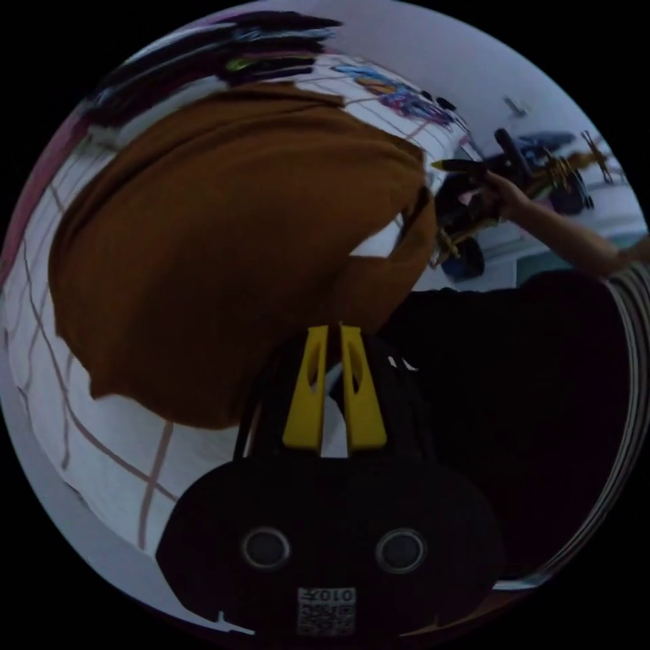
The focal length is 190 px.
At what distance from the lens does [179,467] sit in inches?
6.09

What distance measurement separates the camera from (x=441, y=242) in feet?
3.598

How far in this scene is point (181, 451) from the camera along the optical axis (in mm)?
159

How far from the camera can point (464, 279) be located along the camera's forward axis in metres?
1.405
